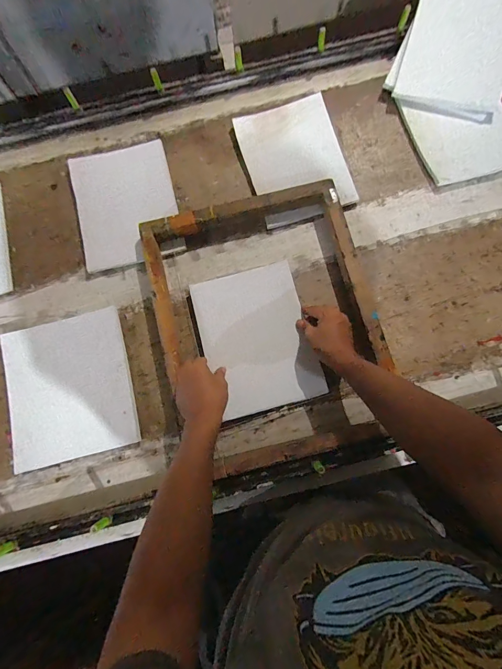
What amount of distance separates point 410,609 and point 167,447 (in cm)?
45.7

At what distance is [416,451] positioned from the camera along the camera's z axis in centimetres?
43.9

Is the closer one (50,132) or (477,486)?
(477,486)

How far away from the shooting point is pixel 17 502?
0.61 m

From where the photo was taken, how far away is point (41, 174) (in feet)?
2.43

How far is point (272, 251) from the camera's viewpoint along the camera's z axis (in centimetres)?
70.0

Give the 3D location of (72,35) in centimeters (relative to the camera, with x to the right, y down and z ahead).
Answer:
(-47.1, -78.7, 88.0)

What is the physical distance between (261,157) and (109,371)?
1.786ft

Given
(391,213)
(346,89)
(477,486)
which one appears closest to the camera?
(477,486)

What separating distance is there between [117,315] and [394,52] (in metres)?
0.83

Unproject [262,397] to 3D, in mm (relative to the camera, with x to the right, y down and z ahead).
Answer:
(22, 120, 634)

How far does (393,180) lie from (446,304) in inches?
11.27

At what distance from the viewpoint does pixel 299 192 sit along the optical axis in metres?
0.67

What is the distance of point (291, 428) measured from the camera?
0.62 m

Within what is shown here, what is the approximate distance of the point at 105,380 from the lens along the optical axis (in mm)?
643

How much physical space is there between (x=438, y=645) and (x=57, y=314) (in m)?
0.74

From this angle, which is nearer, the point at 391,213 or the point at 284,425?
the point at 284,425

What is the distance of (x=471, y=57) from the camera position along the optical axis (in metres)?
0.69

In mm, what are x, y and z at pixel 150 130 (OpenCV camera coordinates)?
(-227, -463, 756)

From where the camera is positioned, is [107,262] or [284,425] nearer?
[284,425]

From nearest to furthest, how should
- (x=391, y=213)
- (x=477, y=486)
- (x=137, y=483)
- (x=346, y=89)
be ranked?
(x=477, y=486) → (x=137, y=483) → (x=391, y=213) → (x=346, y=89)

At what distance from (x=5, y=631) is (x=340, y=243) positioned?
4.532 feet

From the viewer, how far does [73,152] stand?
0.75 meters
